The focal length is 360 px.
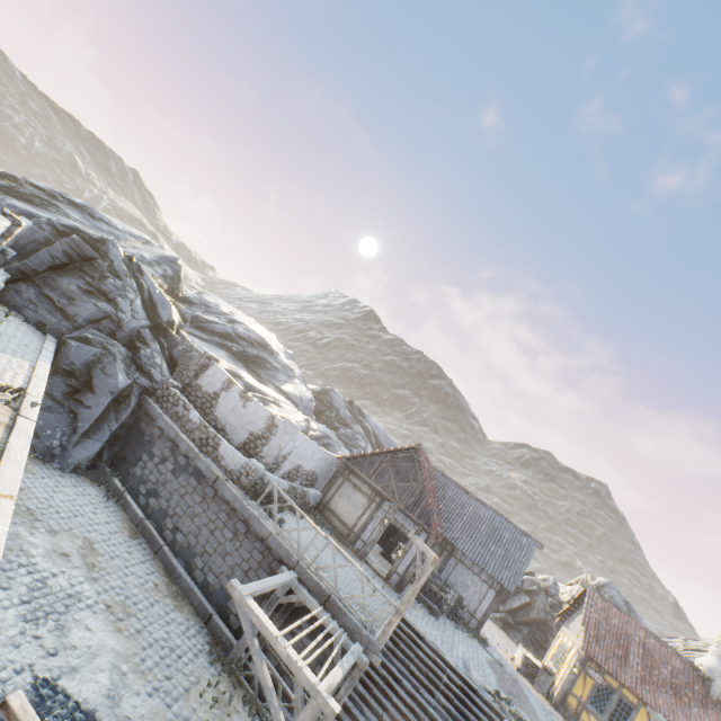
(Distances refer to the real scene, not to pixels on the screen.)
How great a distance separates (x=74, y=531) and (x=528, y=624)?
95.6ft

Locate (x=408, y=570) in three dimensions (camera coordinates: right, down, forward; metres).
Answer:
(2.20, 9.63, 16.53)

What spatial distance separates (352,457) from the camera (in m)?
18.7

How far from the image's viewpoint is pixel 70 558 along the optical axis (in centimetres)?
1038

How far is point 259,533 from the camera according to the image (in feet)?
41.9

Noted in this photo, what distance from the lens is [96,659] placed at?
8391 mm

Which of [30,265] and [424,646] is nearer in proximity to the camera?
[424,646]

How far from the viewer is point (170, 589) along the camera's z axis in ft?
39.4

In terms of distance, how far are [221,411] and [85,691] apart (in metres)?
10.2

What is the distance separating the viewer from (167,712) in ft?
27.7

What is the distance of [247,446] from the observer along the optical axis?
15.7 metres

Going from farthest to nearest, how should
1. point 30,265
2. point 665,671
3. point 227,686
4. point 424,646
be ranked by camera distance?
point 665,671 → point 30,265 → point 424,646 → point 227,686

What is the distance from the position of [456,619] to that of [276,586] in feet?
44.4

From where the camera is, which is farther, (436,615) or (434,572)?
(434,572)

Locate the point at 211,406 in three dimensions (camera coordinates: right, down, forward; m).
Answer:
(-7.03, 2.15, 16.97)

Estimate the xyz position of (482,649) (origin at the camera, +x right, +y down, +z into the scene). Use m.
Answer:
(6.04, 14.28, 17.81)

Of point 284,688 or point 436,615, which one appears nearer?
point 284,688

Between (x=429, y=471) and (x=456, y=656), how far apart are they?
8.03 metres

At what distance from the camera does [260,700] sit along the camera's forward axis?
34.3 ft

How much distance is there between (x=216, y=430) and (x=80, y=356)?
6.04 meters

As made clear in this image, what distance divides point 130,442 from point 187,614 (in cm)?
764

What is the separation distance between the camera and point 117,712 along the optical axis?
7.73 metres

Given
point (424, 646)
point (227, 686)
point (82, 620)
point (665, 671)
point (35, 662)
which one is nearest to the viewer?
point (35, 662)
